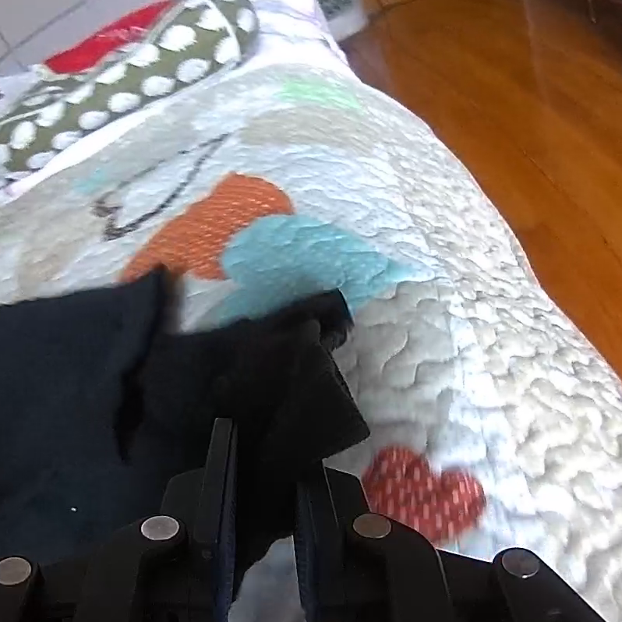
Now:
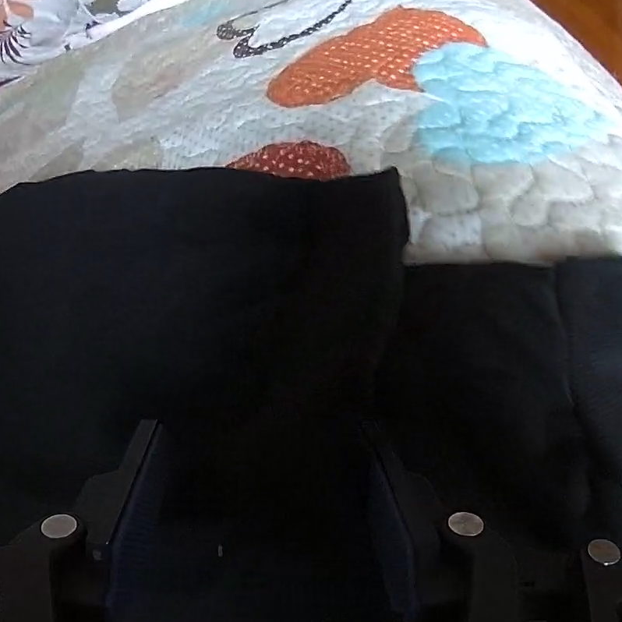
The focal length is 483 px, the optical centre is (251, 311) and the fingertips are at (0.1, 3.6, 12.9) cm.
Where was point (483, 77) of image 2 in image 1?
[281, 252]
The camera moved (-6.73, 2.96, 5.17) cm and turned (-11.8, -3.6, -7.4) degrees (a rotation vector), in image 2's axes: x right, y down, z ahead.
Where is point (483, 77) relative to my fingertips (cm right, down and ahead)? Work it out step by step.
In image 1: (281, 252)
Lens distortion: too large to triangulate
Depth ≈ 18.0 cm
Right of the camera ≈ 10.4 cm
Down from the camera ≈ -10.5 cm
Offset = (right, down, depth) − fingertips = (10.4, -10.5, 18.0) − (0.1, 3.6, 12.9) = (10.3, -14.1, 5.1) cm
Between the fingers? no
